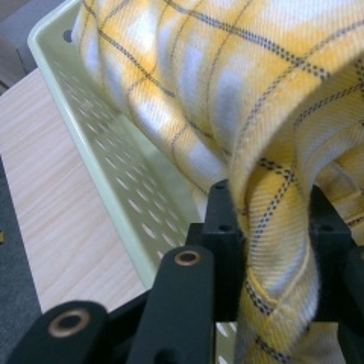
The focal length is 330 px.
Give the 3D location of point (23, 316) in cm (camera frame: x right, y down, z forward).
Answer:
(-48.8, 42.1, 112.1)

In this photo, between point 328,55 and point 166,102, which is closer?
point 328,55

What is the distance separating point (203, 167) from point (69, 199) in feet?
0.617

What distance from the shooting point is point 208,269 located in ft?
0.218

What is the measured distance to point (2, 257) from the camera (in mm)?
1283

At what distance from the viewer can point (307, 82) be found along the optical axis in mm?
61

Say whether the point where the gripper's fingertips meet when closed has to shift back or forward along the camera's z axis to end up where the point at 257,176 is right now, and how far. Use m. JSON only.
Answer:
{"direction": "back", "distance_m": 0.041}

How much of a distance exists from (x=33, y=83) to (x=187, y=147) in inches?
12.40

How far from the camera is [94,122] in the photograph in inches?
7.86

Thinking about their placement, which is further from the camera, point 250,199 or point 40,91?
point 40,91

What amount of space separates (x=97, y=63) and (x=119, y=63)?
0.031 meters

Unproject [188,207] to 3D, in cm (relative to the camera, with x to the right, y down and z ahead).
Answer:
(0.5, 1.6, 21.5)

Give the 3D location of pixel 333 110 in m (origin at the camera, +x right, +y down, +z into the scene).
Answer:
(0.033, -0.016, 0.067)

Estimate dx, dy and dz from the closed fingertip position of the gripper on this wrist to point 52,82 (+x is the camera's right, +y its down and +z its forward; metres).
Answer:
(-0.098, -0.062, 0.084)

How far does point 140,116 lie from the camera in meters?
0.126

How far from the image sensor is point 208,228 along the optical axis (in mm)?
78

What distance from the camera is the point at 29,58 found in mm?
1887

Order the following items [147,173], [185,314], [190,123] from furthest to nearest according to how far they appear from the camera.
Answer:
[147,173]
[190,123]
[185,314]

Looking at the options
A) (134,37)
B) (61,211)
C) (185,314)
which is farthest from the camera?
(61,211)

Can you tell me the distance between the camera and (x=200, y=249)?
74mm

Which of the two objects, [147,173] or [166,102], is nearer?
[166,102]

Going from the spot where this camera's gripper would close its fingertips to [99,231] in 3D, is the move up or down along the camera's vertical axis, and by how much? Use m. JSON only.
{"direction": "down", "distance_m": 0.027}

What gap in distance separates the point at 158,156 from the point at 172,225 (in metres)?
0.083

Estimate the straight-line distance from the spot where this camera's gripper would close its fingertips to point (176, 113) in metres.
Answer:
0.043

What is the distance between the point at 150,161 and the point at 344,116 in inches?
7.38

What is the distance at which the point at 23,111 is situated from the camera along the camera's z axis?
35.4cm
